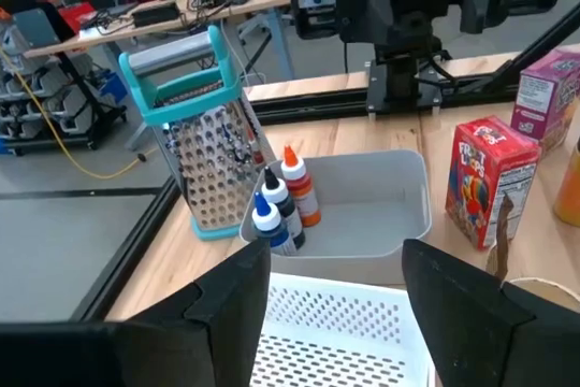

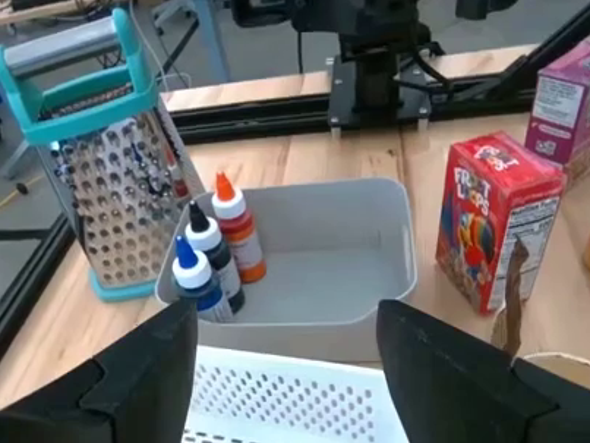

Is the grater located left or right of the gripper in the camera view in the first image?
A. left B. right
A
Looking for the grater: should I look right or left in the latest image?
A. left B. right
A
